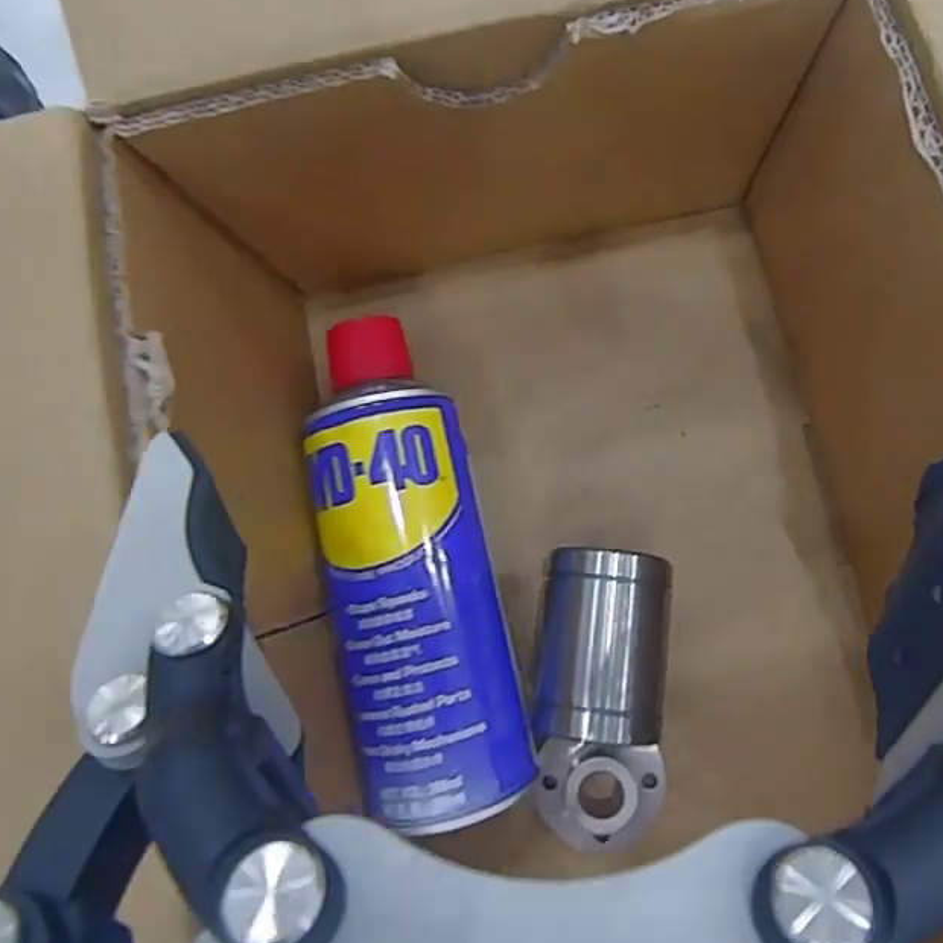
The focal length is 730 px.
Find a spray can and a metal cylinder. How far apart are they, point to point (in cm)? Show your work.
Spray can: pixel (417, 595), depth ≈ 26.2 cm
Metal cylinder: pixel (607, 660), depth ≈ 27.1 cm
Difference in the image plane ≈ 7.4 cm
Depth difference = 27.1 - 26.2 = 0.9 cm
Total distance = √(difference in the image plane² + depth difference²) = √(7.4² + 0.9²) = 7.5 cm
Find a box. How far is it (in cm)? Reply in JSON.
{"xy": [542, 125], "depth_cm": 25.1}
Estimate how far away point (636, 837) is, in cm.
30.4
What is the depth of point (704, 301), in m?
0.345
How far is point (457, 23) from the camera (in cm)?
19.9
